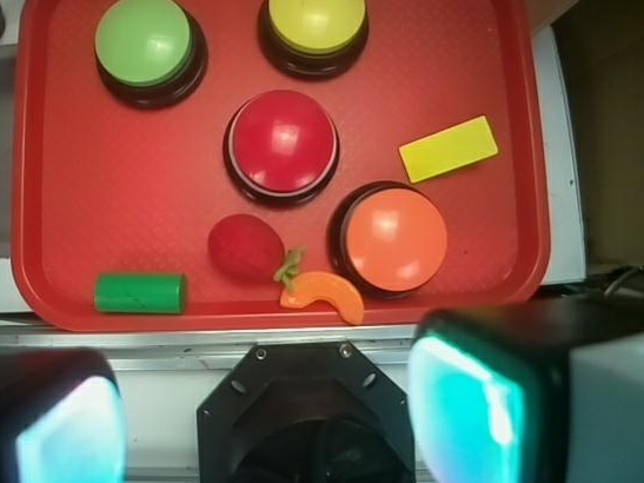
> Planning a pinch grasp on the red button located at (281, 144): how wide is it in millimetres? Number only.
78
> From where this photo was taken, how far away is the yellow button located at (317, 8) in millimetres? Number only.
268
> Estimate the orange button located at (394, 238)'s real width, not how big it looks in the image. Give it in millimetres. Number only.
71
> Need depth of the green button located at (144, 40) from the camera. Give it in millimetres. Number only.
269
